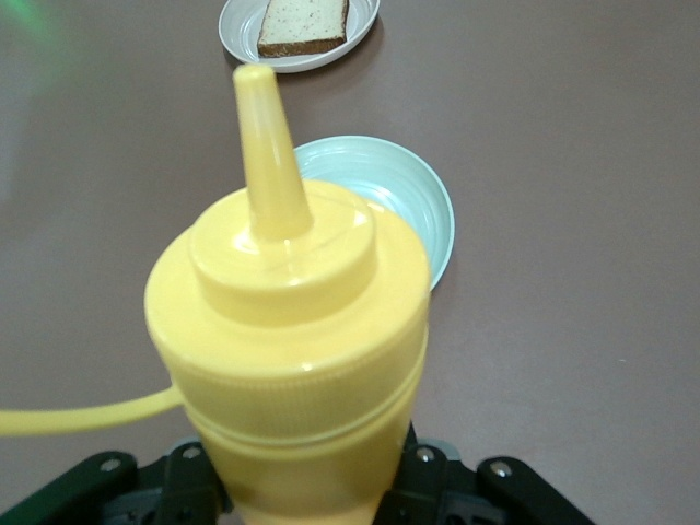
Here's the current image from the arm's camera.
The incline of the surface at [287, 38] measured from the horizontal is 0°.
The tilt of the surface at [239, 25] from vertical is 70°.
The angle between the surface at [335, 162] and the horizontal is 23°.
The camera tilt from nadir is 27°.
